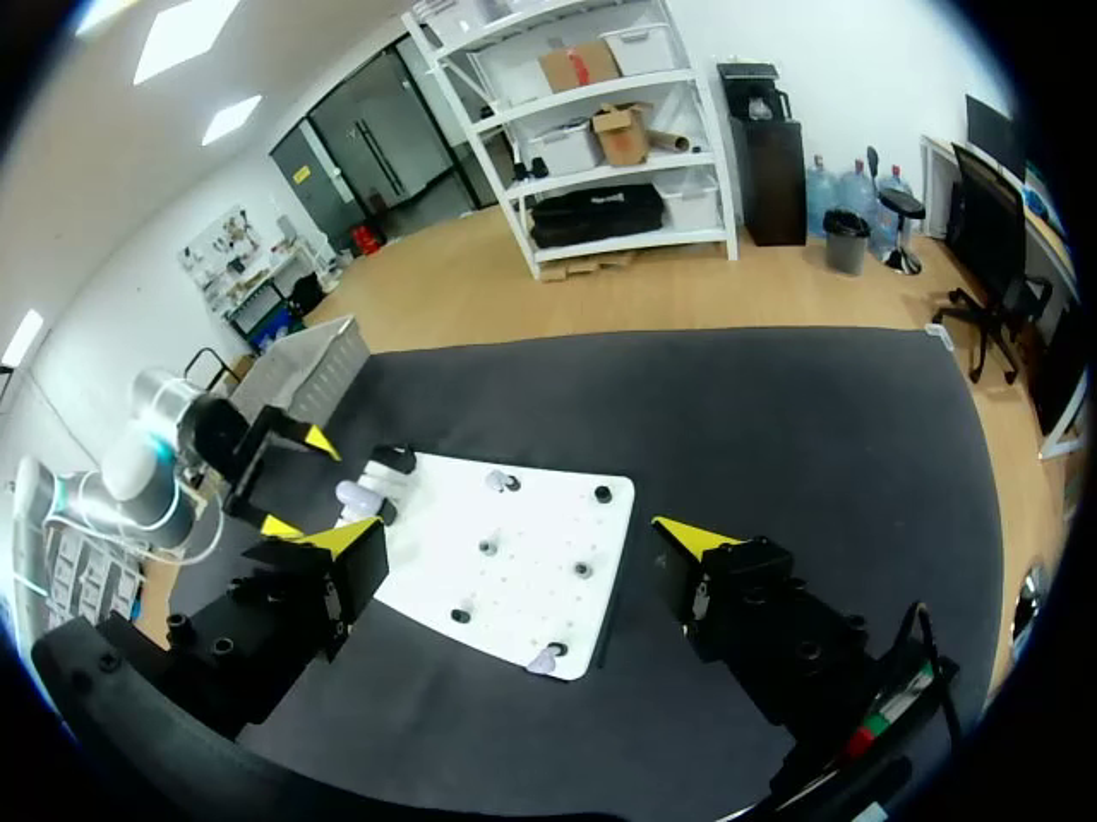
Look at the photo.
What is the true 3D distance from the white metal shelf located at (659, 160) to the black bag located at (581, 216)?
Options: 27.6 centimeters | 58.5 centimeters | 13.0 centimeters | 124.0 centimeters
58.5 centimeters
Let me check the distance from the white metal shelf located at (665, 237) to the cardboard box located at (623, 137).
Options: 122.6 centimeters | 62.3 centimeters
62.3 centimeters
